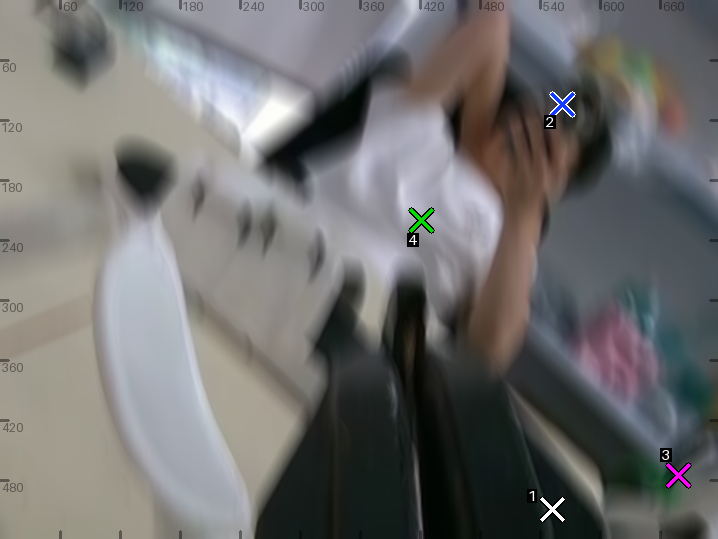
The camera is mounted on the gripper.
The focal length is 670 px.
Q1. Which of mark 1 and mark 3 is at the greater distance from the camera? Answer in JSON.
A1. {"answer": "mark 3"}

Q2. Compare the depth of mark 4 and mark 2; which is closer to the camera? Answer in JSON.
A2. {"answer": "mark 2"}

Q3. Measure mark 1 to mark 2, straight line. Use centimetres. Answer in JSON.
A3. {"answer_cm": 90.9}

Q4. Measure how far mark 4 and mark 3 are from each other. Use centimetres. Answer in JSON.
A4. {"answer_cm": 83.5}

